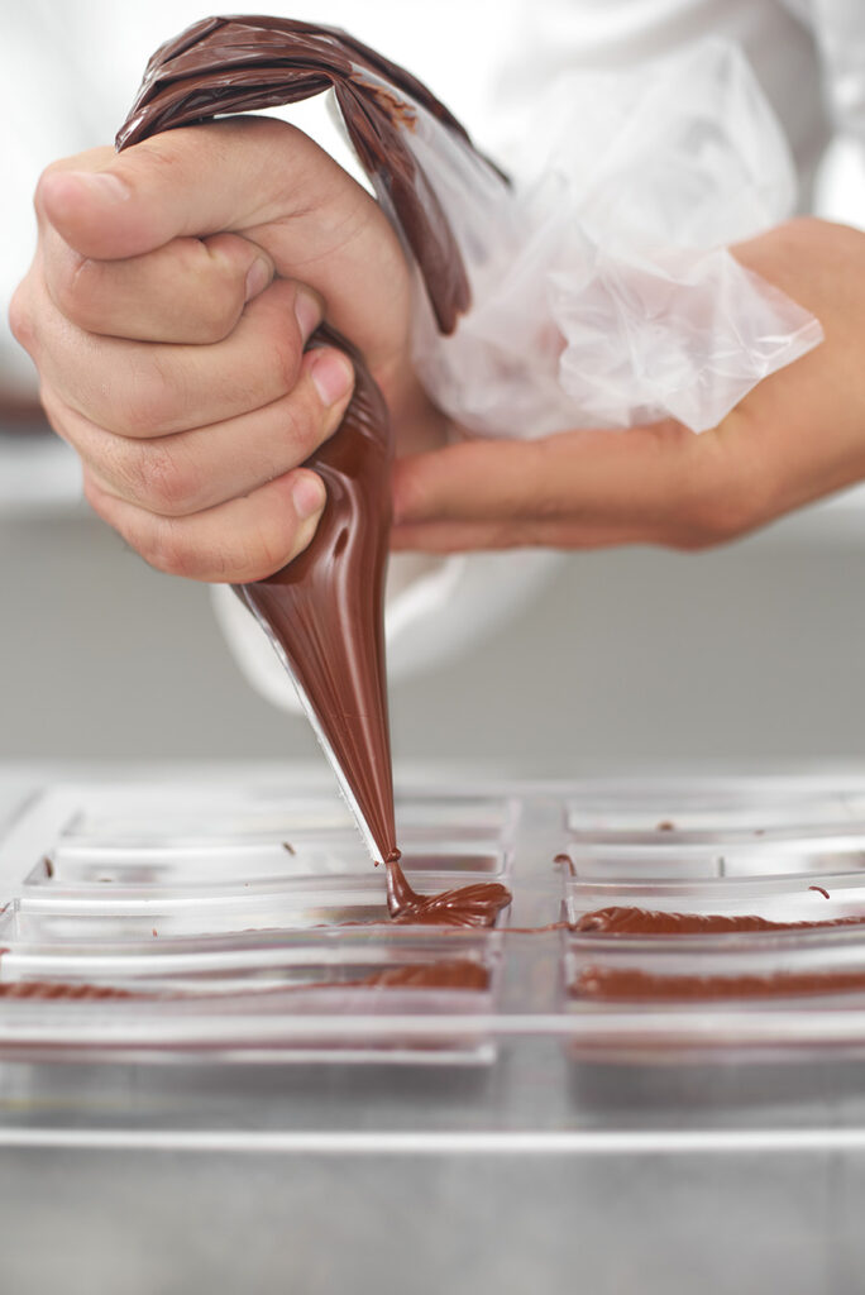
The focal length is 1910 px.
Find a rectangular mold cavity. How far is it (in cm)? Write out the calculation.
Position in the image: (248, 863)
Edges: (25, 878), (503, 855)
Size in pixels = sqrt((503 - 25)**2 + (878 - 855)**2) = 479 px
True size ~ 11.0 cm
Distance from the camera = focal length * true size / size in pixels = 1910 * 11.0 / 479 = 43.9 cm
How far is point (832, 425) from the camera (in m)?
0.471
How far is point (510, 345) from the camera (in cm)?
46.0
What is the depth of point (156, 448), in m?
0.393
